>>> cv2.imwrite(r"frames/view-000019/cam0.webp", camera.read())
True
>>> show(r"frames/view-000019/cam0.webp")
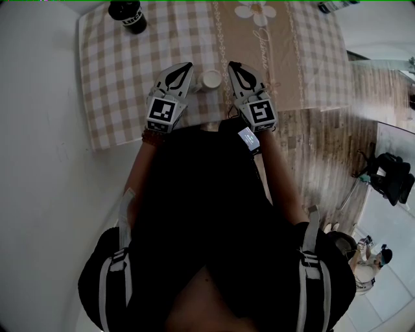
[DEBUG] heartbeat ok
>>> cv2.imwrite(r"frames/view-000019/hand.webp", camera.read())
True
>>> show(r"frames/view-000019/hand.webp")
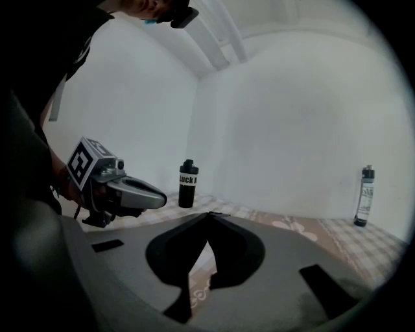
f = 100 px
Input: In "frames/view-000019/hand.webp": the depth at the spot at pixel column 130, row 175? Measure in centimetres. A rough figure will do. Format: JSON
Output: {"result_cm": 47}
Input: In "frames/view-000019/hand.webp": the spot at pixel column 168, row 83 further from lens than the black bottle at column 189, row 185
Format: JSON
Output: {"result": true}
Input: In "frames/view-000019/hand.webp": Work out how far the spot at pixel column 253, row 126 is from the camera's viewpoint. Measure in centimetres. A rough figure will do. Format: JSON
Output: {"result_cm": 51}
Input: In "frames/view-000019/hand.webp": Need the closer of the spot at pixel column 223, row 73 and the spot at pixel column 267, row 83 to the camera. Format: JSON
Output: {"result": "spot at pixel column 267, row 83"}
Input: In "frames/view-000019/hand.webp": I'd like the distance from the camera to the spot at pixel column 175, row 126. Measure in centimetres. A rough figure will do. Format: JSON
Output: {"result_cm": 69}
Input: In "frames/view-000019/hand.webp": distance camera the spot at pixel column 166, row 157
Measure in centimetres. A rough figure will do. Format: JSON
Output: {"result_cm": 65}
